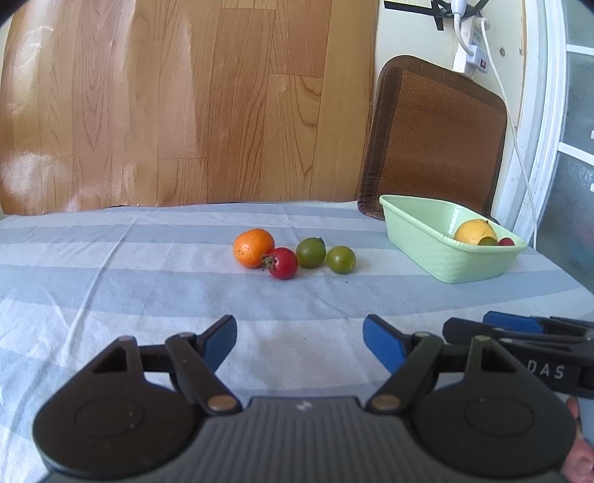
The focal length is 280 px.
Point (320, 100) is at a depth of 407 mm.
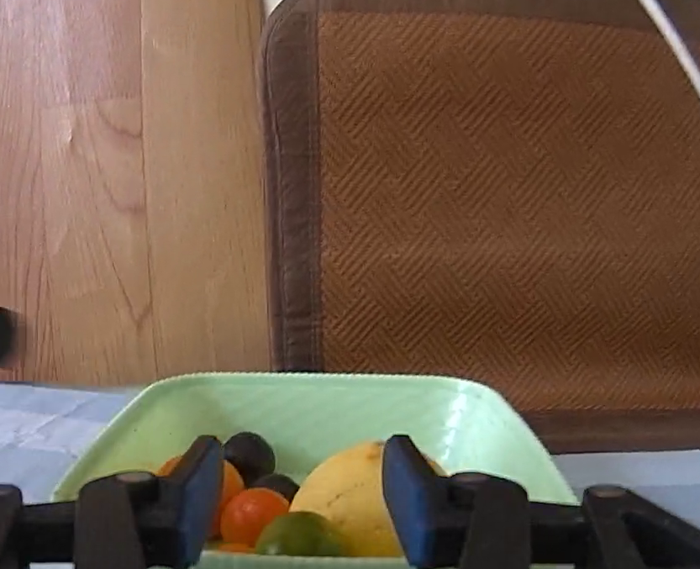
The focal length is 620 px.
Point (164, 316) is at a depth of 454 mm.
